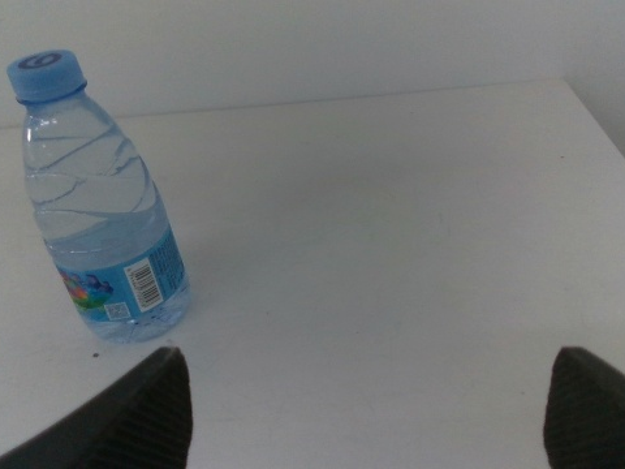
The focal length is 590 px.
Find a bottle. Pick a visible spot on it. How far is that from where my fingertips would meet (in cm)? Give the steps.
Where the fingertips would meet: at (370, 391), depth ≈ 11.9 cm
Bottle: at (93, 190), depth ≈ 29.8 cm
Ahead = object depth - fingertip depth = 29.8 - 11.9 = 17.9 cm
Right of the fingertips ≈ -13.0 cm
Down from the fingertips ≈ -5.3 cm
Straight-line distance = √(ahead² + right² + down²) = √(17.9² + (-13.0)² + (-5.3)²) = 22.7 cm
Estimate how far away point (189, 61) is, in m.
0.601
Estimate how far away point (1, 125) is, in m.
0.646
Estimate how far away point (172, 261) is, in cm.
34.3
